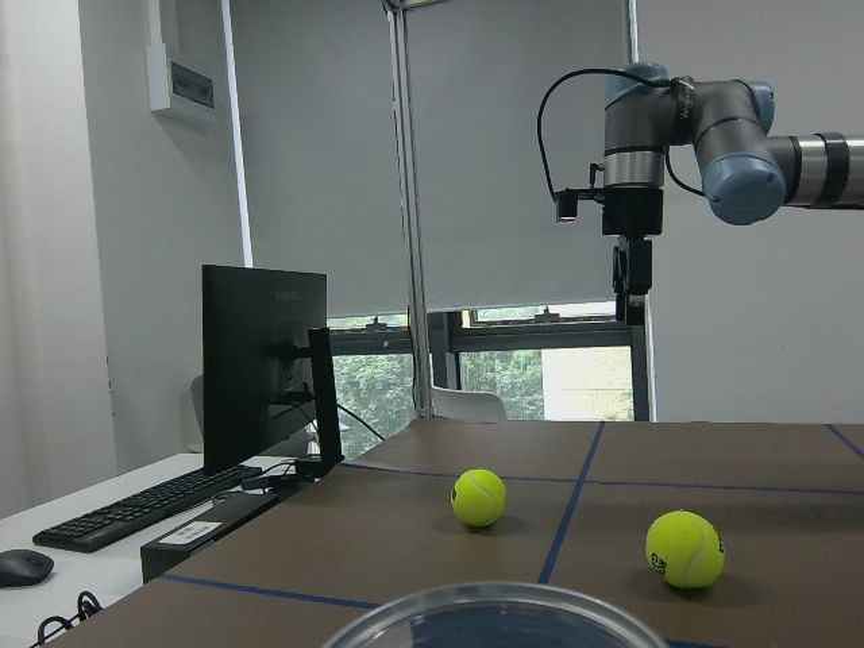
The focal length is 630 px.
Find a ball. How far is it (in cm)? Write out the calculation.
Location: (685, 552)
Edge pixels: (685, 510), (685, 587)
Size in the image = 587 - 510 = 77 px
Actual size ≈ 6.8 cm
Distance = focal length * actual size / size in the image = 630 * 6.8 / 77 = 55.6 cm
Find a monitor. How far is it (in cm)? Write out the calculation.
Location: (267, 361)
Edge pixels: (272, 270), (272, 444)
Size in the image = 444 - 270 = 174 px
Actual size ≈ 31.1 cm
Distance = focal length * actual size / size in the image = 630 * 31.1 / 174 = 112.6 cm
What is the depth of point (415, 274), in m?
1.367
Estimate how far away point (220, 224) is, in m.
2.655
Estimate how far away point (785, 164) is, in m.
0.667
